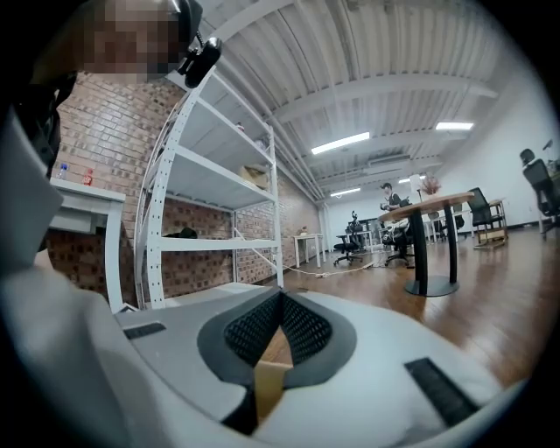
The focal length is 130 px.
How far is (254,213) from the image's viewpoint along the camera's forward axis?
6.389 feet

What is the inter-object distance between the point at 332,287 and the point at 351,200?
4.725 m

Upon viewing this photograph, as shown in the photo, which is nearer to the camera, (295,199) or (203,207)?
(203,207)

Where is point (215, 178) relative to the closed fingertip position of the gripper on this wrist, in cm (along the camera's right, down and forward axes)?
(-38.8, -31.2, 63.2)

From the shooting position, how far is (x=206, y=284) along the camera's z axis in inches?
43.08

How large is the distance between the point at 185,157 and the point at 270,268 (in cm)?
193.7

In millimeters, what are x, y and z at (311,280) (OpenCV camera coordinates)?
(459, 904, 1863)

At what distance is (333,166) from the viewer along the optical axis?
397.6 centimetres

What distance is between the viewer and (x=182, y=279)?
90.3 centimetres

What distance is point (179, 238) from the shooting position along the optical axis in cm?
45.4

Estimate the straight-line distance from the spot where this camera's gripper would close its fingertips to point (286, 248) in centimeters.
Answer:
265.1

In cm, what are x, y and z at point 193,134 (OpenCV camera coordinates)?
(-68.2, -67.8, 82.0)

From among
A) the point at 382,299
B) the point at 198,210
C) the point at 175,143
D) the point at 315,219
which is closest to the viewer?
the point at 175,143

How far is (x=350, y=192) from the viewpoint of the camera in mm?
5059

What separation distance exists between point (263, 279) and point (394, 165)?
4874mm

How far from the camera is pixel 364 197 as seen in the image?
4.936m

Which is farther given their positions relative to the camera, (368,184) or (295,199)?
(368,184)

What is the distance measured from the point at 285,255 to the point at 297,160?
8.288 feet

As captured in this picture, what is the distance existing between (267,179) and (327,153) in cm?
288.1

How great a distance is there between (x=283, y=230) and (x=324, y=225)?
344.5 centimetres

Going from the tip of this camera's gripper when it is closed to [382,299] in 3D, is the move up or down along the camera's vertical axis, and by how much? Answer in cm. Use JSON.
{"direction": "down", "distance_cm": 62.8}

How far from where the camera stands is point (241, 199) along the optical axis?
46.88 inches

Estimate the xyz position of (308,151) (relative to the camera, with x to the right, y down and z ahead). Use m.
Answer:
(0.767, -1.895, 3.365)

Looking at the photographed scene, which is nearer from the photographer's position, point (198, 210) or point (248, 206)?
point (198, 210)

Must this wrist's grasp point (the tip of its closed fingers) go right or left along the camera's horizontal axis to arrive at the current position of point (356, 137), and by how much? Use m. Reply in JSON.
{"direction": "right", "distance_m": 1.434}

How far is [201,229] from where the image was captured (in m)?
1.166

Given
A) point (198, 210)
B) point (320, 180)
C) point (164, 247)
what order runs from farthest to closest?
point (320, 180), point (198, 210), point (164, 247)
